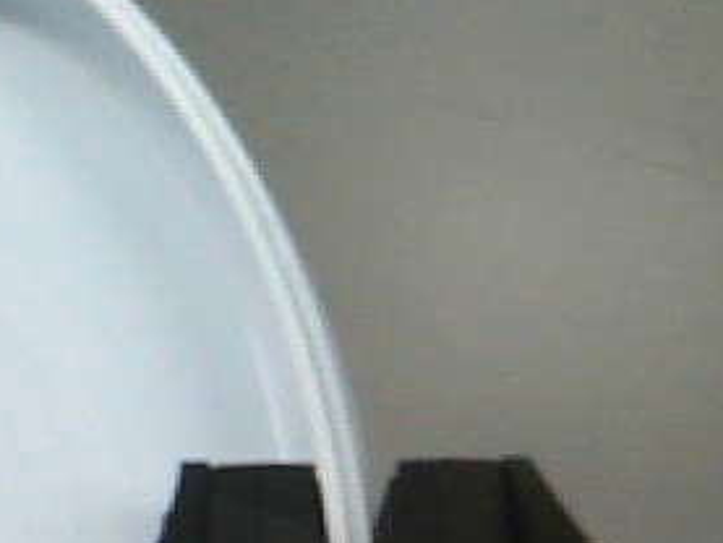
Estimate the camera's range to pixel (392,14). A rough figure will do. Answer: roughly 1.5 m
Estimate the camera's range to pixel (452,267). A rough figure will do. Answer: roughly 1.4 m
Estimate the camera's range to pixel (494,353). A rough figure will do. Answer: roughly 1.3 m
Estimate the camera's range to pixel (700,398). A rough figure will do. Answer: roughly 1.3 m
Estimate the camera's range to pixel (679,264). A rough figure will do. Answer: roughly 1.4 m
